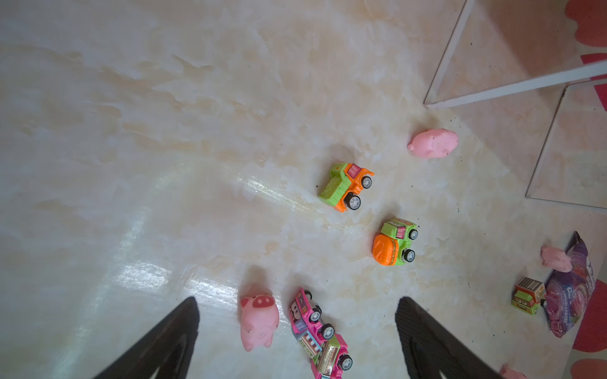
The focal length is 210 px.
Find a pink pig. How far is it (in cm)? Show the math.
Pixel: (260, 309)
Endpoints: (241, 323), (278, 322)
Size in pixels = sqrt((278 - 241)^2 + (323 - 322)^2) = 37 px
True size: about 3.1 cm
Depth = focal length * true size / size in pixels = 210 * 3.1 / 37 = 17.6 cm
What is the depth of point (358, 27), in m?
0.214
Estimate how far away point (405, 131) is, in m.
0.251
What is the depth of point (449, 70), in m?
0.267
